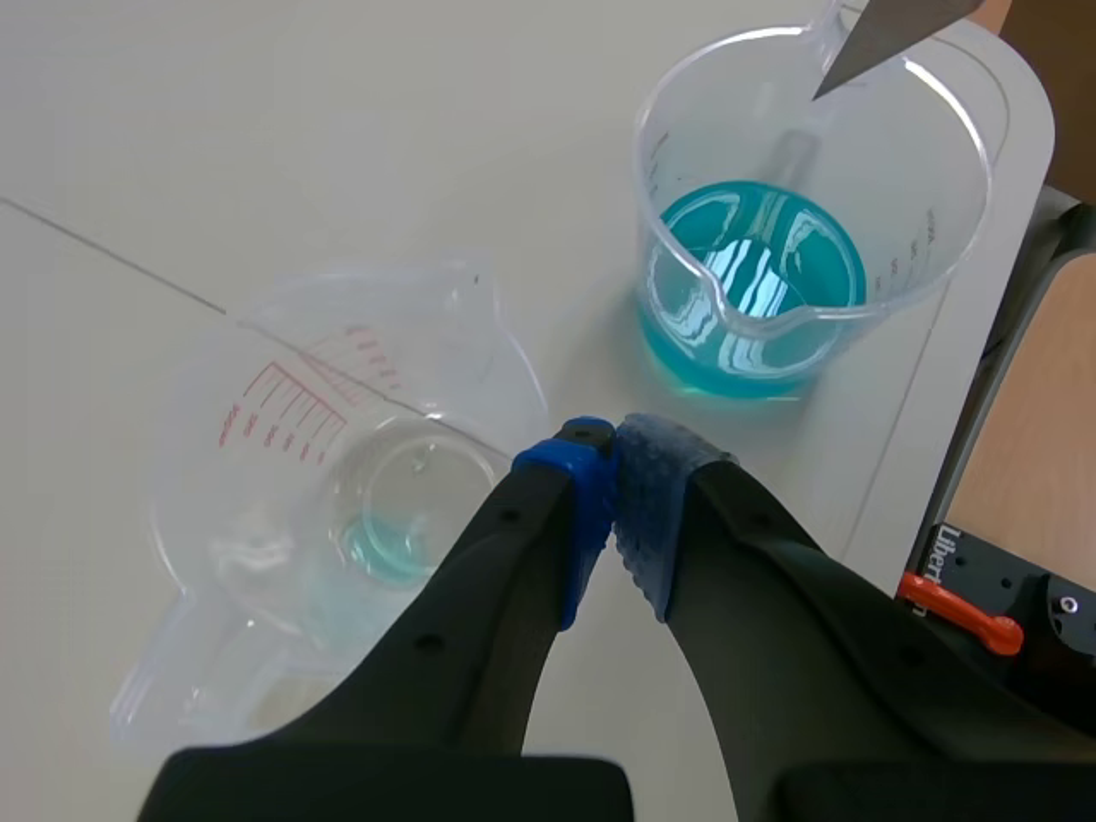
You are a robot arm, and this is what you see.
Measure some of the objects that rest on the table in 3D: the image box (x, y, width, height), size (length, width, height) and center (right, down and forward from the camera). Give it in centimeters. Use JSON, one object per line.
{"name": "clear plastic measuring cup", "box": [634, 5, 356, 392], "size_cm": [9.2, 8.9, 8.4], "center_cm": [7.0, -5.5, 21.9]}

